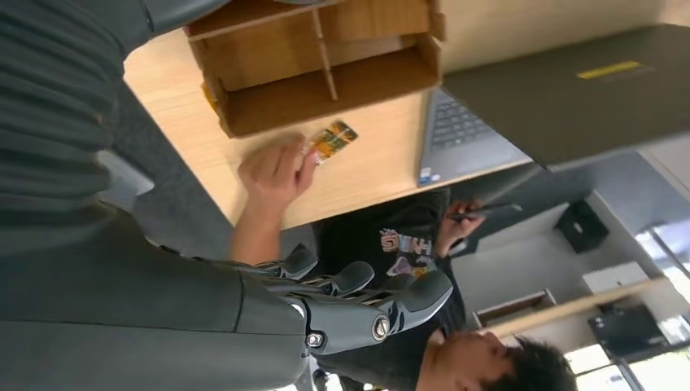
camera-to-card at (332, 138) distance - 53.5 centimetres
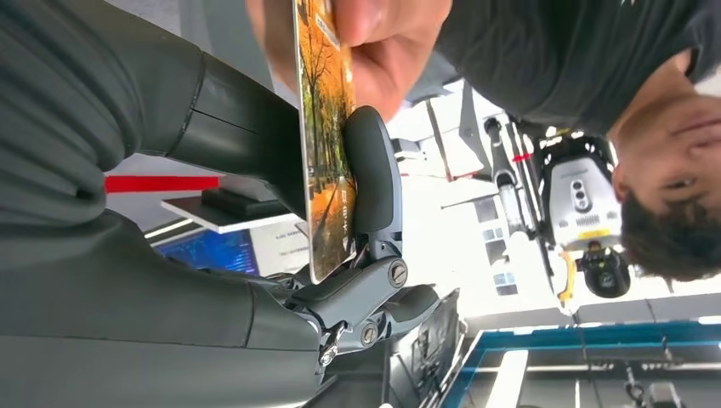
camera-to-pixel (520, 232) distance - 168.0 centimetres
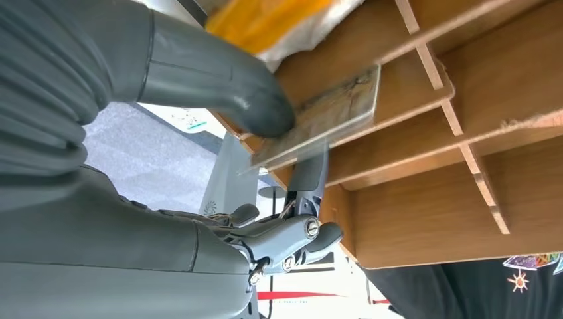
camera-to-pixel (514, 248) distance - 18.5 centimetres
